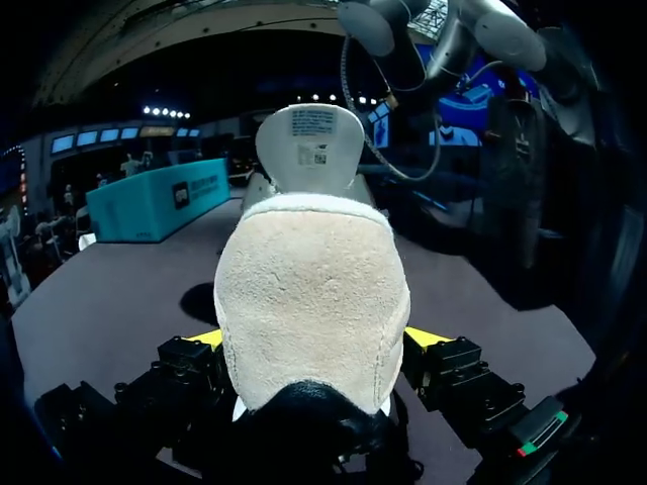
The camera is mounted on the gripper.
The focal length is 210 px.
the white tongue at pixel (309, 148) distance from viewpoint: 14.1 cm
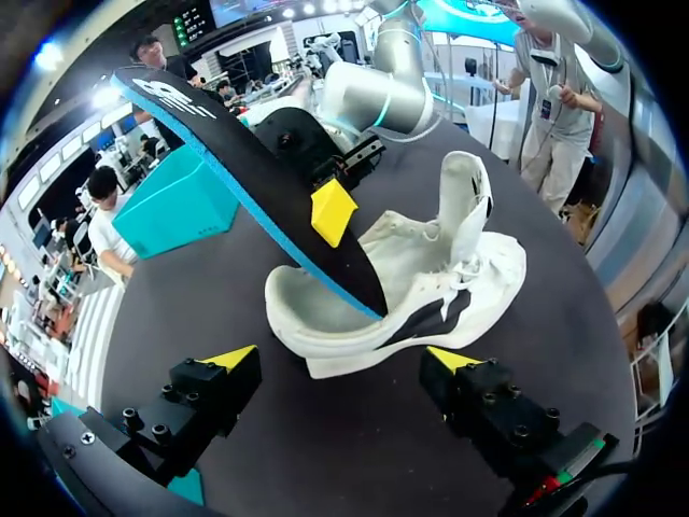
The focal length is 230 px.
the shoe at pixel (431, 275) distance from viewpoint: 15.0 cm
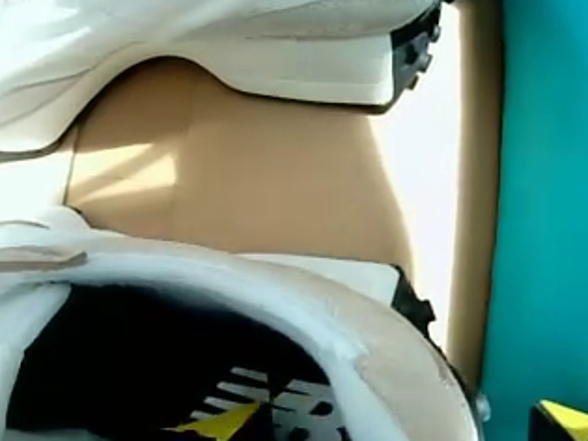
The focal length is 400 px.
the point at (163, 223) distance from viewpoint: 17.1 cm
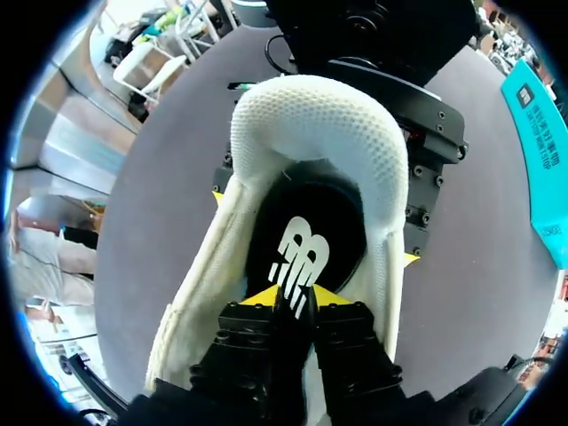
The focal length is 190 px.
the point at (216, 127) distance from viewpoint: 17.7 cm
